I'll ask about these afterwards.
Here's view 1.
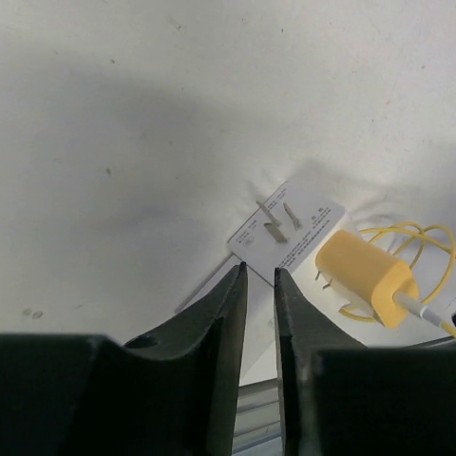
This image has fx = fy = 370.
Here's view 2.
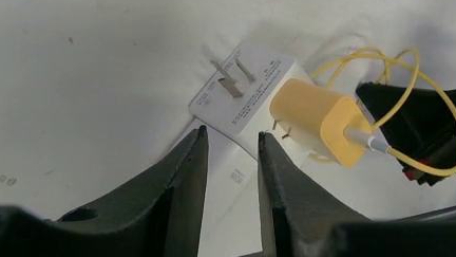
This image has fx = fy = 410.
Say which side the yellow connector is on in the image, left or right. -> right
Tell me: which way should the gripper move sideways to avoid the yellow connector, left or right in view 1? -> left
